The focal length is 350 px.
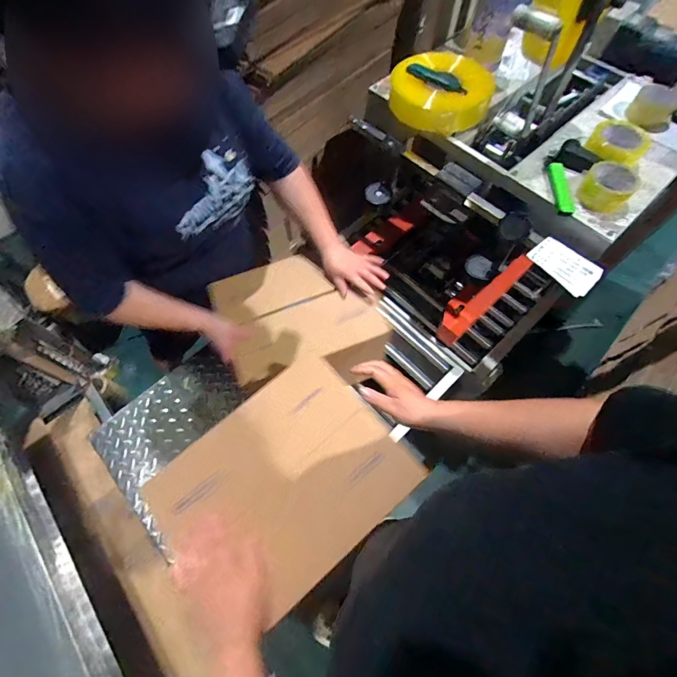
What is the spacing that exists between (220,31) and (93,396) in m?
1.289

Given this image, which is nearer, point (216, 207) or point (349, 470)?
point (349, 470)

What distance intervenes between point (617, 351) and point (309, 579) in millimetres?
1422

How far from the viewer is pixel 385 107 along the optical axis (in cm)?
90.7

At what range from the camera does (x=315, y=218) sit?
77.7cm

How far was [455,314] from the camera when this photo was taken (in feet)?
3.393

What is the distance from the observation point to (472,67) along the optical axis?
2.762ft

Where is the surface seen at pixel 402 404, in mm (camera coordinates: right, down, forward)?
(97, 99, 537)

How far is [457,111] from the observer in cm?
84.4

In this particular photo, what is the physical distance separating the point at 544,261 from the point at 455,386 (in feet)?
1.674

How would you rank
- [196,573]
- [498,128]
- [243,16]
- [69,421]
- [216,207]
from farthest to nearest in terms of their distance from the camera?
[69,421] → [243,16] → [498,128] → [216,207] → [196,573]

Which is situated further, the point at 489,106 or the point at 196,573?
the point at 489,106

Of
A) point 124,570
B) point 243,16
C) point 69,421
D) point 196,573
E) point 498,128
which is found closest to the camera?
point 196,573

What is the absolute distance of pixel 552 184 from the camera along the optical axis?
73.2 cm

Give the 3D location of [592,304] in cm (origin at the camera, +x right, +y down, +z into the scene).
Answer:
(114.2, -15.4, 159.3)

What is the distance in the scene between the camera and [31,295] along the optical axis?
56.36 inches

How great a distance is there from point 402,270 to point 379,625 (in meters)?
1.058

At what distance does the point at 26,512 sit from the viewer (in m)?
0.630

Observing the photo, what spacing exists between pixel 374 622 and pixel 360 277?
0.619 metres

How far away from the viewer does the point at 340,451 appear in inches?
20.98

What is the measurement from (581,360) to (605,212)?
1.139 metres

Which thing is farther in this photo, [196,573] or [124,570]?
[124,570]

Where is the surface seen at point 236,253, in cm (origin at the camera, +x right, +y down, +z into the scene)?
(-29.3, -24.4, 101.9)
